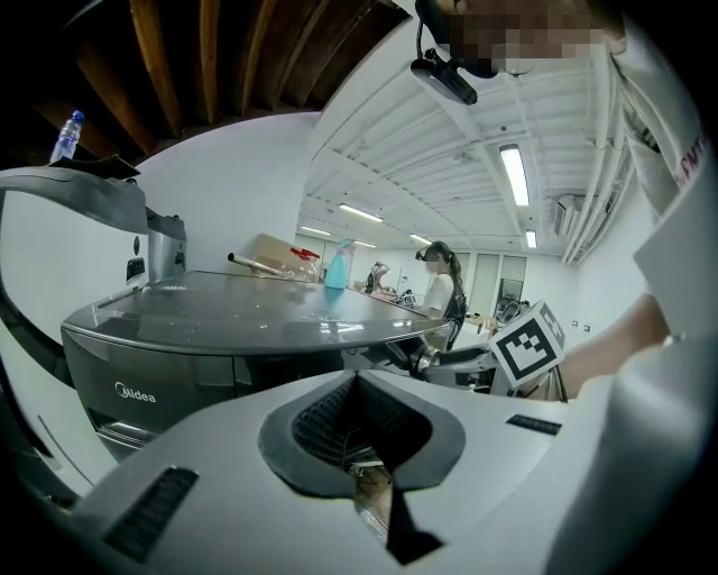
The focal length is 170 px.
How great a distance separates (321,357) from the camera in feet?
0.521

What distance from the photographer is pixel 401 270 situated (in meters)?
5.333

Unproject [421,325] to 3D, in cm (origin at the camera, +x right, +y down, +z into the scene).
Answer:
(12.2, 7.0, 29.8)

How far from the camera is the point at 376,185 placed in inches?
107.40

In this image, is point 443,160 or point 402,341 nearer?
point 402,341

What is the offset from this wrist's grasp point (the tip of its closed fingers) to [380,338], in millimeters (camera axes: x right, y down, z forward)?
(24, 11, 97)

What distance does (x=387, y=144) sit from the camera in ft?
5.847

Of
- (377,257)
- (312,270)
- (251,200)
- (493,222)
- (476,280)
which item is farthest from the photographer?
(377,257)

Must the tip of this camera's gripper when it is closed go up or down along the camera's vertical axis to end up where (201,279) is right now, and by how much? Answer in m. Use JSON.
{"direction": "up", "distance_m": 0.075}

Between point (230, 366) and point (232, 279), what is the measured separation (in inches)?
16.98

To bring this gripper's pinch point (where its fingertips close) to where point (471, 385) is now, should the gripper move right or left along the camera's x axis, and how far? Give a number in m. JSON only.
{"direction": "right", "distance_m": 0.143}

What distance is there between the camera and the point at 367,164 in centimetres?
231.8

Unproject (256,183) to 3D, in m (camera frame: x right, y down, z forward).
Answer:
(-0.869, -0.910, 1.221)

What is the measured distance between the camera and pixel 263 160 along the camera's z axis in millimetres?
1185

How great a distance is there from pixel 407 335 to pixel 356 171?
113.44 inches

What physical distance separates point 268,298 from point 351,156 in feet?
8.927

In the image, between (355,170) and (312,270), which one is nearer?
(312,270)

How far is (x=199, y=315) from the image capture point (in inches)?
6.12

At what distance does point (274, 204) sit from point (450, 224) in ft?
13.542

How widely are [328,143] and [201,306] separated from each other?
2252 millimetres

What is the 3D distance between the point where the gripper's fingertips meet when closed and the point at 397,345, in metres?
0.129

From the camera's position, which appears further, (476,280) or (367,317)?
(476,280)

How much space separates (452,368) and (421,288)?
17.029 feet

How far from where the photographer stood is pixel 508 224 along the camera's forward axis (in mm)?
2812

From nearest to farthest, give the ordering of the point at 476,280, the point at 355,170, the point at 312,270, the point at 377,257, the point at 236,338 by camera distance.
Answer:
the point at 236,338, the point at 312,270, the point at 355,170, the point at 476,280, the point at 377,257

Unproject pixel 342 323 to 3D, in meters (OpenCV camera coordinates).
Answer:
(-0.019, 0.053, 0.239)

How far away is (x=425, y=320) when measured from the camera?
1.125 feet
